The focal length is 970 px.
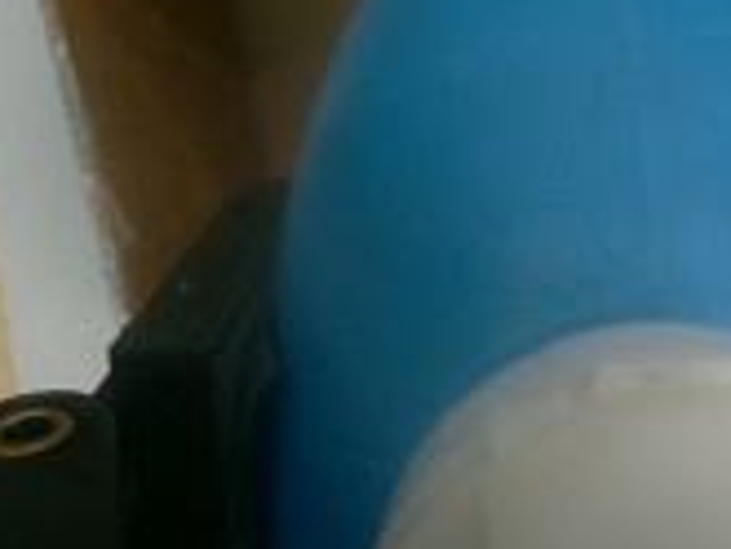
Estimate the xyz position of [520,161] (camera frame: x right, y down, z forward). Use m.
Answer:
(0.012, -0.009, 0.075)

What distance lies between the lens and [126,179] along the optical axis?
1.006 feet

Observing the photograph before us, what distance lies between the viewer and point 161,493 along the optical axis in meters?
0.081

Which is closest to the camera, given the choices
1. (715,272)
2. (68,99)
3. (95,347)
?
(715,272)

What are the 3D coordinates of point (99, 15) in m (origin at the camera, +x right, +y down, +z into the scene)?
(-0.083, -0.082, 0.309)

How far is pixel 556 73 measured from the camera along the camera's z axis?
7.7 centimetres

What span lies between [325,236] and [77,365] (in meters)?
0.430

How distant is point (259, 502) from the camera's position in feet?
0.278

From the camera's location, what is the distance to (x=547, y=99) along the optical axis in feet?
0.251

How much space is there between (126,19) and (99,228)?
7.9cm

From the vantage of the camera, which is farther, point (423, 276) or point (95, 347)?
point (95, 347)

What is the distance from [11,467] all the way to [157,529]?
0.014 m

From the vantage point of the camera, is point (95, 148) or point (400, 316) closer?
point (400, 316)

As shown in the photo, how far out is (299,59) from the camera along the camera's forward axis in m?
0.439

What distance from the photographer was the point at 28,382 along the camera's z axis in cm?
49.8

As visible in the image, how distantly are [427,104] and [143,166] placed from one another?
0.252m

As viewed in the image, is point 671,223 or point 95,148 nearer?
point 671,223

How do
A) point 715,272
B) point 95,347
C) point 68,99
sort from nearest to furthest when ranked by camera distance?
point 715,272
point 68,99
point 95,347

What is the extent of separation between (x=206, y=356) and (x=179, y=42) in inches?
12.31

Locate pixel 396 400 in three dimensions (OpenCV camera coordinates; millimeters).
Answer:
(3, 10, 76)

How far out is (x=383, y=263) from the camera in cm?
7.9

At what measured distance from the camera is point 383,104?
0.083 meters
